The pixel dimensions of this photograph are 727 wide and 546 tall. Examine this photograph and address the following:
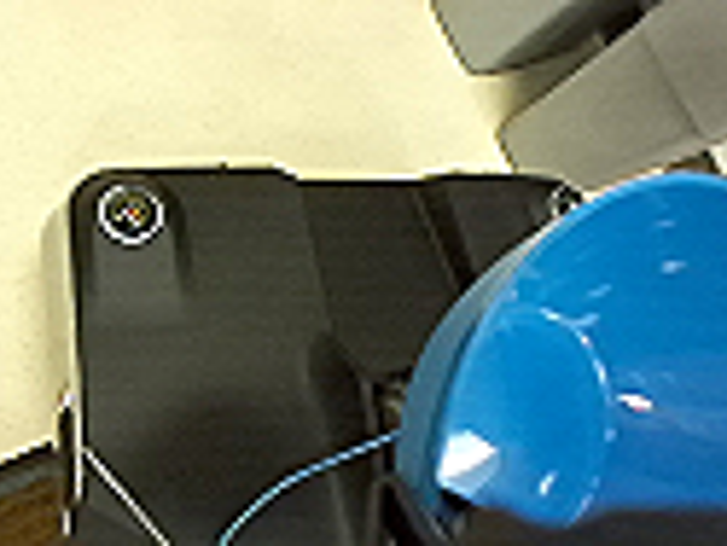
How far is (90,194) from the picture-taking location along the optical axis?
1.483 ft

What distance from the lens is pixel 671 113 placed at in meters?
0.894

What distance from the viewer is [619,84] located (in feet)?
3.013

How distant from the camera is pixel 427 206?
0.677 metres

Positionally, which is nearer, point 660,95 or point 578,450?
point 578,450

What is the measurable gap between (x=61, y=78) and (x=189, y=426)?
613mm

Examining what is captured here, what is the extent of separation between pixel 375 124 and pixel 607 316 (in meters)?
0.800

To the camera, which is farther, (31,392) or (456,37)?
(456,37)

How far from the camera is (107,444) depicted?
39.7 centimetres

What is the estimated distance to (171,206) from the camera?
1.606 feet

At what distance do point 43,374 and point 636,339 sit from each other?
67.4 centimetres

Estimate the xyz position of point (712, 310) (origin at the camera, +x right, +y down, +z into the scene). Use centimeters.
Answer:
(12.2, 1.3, 19.6)

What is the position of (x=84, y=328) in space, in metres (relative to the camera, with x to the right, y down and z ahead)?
(-0.233, 0.046, 0.423)

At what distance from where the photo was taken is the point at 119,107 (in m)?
0.777

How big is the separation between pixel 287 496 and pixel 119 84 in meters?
0.675

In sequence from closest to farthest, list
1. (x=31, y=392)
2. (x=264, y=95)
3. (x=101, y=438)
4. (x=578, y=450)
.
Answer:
(x=578, y=450)
(x=101, y=438)
(x=31, y=392)
(x=264, y=95)

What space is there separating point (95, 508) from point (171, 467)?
0.060 m

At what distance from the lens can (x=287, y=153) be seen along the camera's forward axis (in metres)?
0.882

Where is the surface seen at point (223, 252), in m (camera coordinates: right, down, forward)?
(-0.133, -0.020, 0.494)

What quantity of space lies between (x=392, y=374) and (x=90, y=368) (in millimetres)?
286

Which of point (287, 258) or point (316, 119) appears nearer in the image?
point (287, 258)

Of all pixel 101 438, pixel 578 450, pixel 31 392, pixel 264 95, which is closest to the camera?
pixel 578 450

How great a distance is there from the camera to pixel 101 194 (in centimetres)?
45.6
